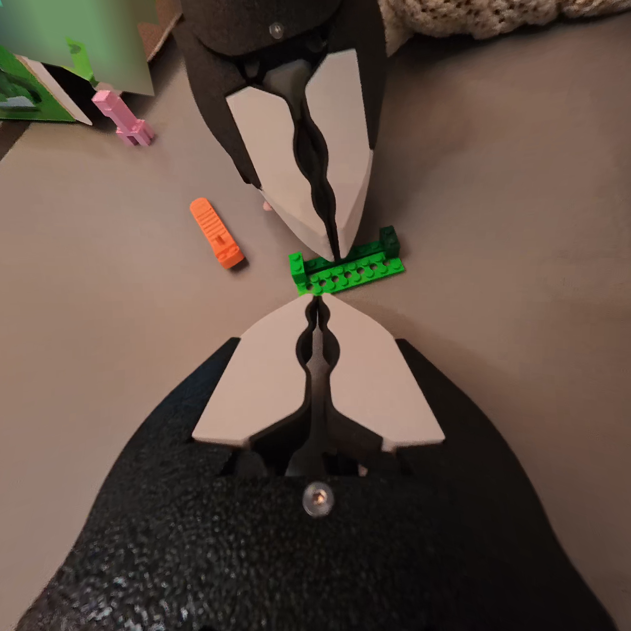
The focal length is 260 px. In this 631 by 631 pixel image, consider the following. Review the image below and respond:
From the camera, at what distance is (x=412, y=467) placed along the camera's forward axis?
0.193 feet

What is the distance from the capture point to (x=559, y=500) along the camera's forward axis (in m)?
0.110

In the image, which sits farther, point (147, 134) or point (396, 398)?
point (147, 134)

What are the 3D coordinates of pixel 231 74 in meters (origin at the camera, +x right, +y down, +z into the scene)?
(-0.038, -0.110, 0.121)

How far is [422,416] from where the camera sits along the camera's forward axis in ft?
0.227

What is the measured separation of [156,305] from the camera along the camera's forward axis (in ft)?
0.590

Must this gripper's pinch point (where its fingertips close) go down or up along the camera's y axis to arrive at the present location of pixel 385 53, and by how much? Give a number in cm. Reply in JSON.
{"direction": "up", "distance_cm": 10.9}

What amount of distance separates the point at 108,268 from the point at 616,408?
31.1cm

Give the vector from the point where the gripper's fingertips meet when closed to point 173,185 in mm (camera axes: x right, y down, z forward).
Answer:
(-119, -99, 77)

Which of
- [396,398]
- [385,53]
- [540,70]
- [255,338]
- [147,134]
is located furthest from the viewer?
[147,134]

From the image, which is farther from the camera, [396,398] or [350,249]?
[350,249]

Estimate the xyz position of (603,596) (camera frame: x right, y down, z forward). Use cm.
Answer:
(10.7, 10.5, 9.9)

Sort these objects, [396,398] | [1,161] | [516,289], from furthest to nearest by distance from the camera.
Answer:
[1,161], [516,289], [396,398]

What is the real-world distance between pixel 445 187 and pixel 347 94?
0.090 m

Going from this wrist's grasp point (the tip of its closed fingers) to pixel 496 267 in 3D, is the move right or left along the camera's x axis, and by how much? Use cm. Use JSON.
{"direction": "right", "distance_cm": 10.2}

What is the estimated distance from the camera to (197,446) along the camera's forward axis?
0.062 metres

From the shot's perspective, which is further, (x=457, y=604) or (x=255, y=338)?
(x=255, y=338)

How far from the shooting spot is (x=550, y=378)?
0.127 metres

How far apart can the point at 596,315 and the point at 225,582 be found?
185 millimetres

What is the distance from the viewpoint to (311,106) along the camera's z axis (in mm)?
124

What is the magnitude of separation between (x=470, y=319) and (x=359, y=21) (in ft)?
0.487

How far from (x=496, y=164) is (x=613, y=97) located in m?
0.093

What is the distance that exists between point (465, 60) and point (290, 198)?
0.214 metres

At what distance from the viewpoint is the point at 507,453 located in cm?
6.1

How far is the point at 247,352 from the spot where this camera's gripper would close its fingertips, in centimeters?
6.3

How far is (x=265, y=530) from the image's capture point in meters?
0.045

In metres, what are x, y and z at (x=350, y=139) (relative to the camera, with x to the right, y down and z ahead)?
(0.017, -0.086, 0.129)
